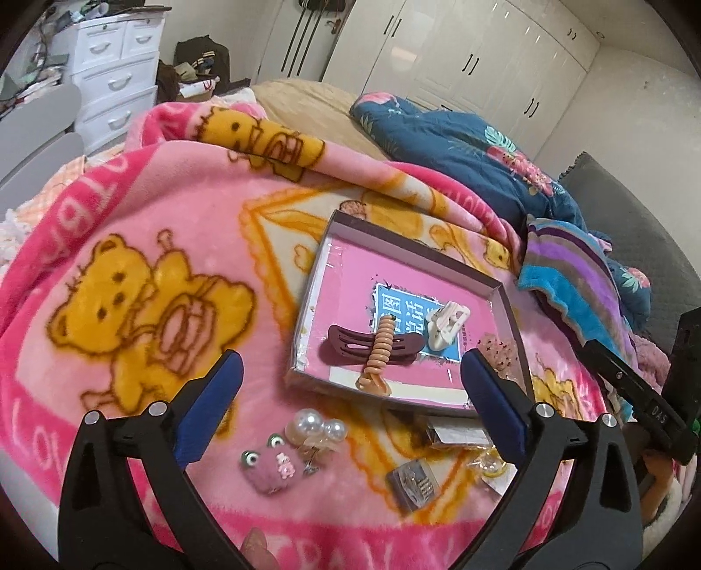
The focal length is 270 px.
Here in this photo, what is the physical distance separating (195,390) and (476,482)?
0.292 metres

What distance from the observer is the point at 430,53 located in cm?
173.6

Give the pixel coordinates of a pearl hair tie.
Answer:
(317, 425)

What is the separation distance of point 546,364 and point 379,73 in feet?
8.527

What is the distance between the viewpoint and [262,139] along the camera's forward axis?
0.360m

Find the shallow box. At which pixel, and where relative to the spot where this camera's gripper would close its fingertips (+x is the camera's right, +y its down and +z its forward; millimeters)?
(442, 258), offset (139, -67, 258)

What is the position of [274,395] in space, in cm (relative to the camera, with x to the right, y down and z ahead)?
(-6.5, 9.9, 21.0)

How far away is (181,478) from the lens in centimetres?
4.0

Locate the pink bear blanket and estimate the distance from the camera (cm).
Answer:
(131,271), 21.0 cm

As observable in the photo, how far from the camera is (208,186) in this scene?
0.326 meters

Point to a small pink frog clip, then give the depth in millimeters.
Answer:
(271, 467), 143 millimeters

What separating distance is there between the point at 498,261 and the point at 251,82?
3392 mm

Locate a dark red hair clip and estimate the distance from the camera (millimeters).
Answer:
(341, 348), 241 millimeters

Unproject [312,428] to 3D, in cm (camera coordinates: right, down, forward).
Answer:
(-2.8, 10.9, 17.5)

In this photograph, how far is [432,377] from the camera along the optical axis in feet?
0.912

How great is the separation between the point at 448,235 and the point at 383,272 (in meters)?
0.218

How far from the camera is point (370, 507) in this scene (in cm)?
16.5

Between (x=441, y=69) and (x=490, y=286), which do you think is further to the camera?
(x=441, y=69)

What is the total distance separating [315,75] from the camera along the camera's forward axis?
2.376 meters

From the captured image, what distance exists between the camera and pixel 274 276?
28.7 centimetres

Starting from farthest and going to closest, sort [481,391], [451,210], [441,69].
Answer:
[441,69] > [451,210] > [481,391]

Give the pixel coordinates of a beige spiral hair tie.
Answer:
[380,350]

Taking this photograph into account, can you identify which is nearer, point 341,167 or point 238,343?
point 238,343
